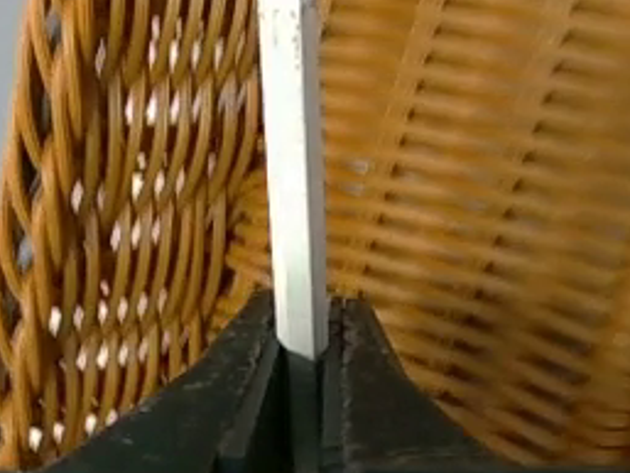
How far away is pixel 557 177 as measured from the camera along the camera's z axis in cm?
18.2

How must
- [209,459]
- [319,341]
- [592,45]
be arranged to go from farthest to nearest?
[592,45] → [319,341] → [209,459]

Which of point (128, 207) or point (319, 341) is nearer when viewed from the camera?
point (319, 341)

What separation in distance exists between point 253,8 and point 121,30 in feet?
0.104

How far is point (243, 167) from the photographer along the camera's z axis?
0.731ft

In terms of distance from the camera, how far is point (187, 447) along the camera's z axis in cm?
8.8

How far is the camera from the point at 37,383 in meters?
0.206

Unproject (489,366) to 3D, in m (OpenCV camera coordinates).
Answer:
(0.035, 0.026, 0.194)

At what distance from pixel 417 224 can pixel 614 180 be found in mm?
43

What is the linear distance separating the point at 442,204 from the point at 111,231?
0.071 m

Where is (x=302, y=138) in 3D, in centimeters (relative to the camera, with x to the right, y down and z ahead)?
(-0.1, -1.2, 11.5)

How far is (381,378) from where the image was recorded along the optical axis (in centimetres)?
10.5

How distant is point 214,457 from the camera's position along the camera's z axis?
0.278 ft

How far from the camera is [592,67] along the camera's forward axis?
0.579 feet

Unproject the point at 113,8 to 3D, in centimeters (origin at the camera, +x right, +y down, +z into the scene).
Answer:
(-3.9, -4.5, 18.9)

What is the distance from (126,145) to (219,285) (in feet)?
0.156

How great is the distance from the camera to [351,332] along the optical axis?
0.124 metres

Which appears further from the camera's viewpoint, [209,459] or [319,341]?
[319,341]

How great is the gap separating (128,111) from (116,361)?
5.8 cm

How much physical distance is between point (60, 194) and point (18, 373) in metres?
0.039

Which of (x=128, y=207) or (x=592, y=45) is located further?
(x=128, y=207)

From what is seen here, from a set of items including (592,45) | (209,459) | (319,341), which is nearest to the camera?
(209,459)

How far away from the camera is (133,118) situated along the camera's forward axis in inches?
7.93
